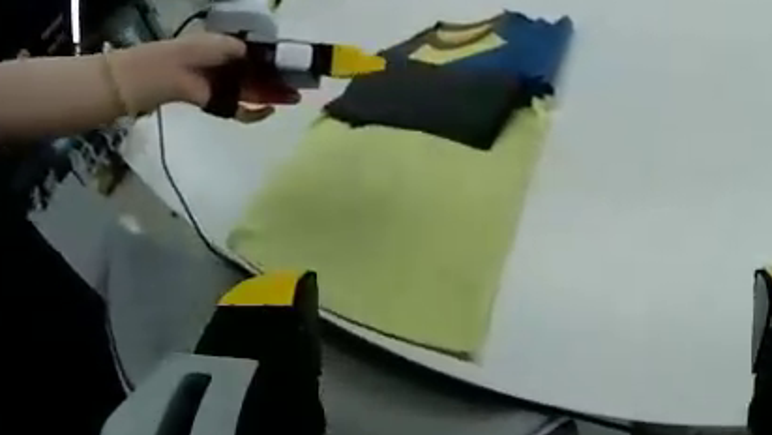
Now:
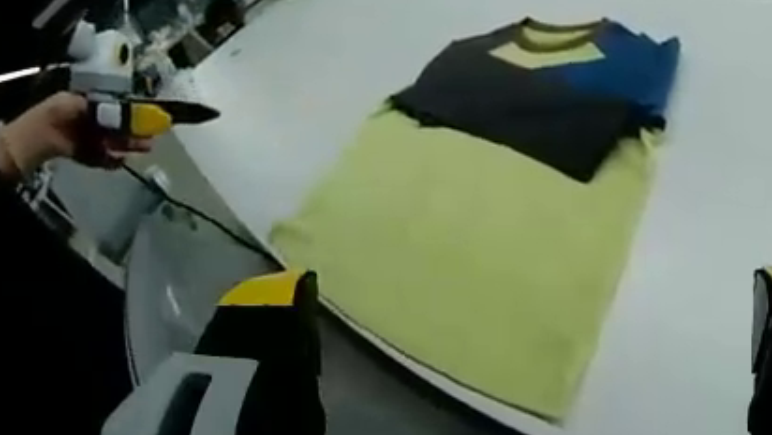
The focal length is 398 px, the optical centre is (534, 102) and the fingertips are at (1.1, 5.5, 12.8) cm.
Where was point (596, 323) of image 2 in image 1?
[498, 266]
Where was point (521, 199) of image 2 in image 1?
[433, 172]
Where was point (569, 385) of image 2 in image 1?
[478, 324]
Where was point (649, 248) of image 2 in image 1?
[543, 196]
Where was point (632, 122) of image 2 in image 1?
[524, 93]
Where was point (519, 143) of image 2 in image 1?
[432, 127]
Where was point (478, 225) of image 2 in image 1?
[399, 200]
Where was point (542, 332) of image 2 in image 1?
[453, 282]
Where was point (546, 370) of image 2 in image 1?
[457, 313]
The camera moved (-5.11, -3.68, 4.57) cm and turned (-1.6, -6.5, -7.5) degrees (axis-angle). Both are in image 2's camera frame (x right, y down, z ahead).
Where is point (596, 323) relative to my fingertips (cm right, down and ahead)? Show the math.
Match in image 1: (498, 266)
Lens distortion: too large to triangulate
Depth ~ 23.2 cm
Right of the camera ~ 4.1 cm
Down from the camera ~ 14.6 cm
Offset = (right, down, depth) - fingertips = (4.1, 14.6, 23.2) - (1.1, 5.5, 12.8) = (3.0, 9.1, 10.4) cm
Between the fingers? no
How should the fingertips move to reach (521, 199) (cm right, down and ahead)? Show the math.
Match in image 1: (433, 172)
Lens distortion: small
Without the rotation = (433, 172) rotated by (1.6, 6.5, 7.5) degrees = (473, 149)
Shift in y = 149 - 199 = -50 px
Pixels from centre = 149 - 102 = 47 px
Depth = (focal length * move down - pixels from centre * move ahead) / shift = (398 * (-3.68) - 47 * 4.57) / (-50) = (-1464.64 - 214.79) / (-50) = -1679.43 / (-50) = 33.6 cm
Right of the camera ~ -1.1 cm
Down from the camera ~ 8.4 cm
Offset = (right, down, depth) - fingertips = (-1.1, 8.4, 33.6) - (1.1, 5.5, 12.8) = (-2.2, 2.9, 20.8) cm
Between the fingers? no
